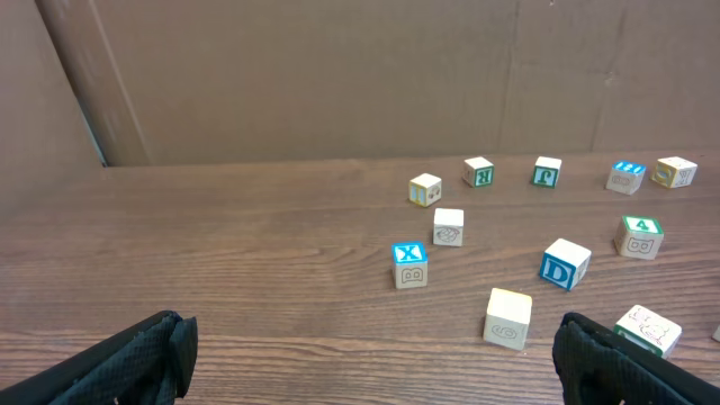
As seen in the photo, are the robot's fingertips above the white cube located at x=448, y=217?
no
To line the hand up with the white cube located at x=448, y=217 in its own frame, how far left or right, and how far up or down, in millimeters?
right 92mm; down 112mm
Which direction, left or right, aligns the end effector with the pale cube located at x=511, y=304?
right
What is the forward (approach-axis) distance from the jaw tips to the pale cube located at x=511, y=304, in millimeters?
approx. 145mm
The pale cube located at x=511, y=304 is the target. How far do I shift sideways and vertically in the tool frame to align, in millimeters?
right 115mm; down 119mm
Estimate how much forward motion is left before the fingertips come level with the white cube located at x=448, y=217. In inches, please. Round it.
approx. 11in
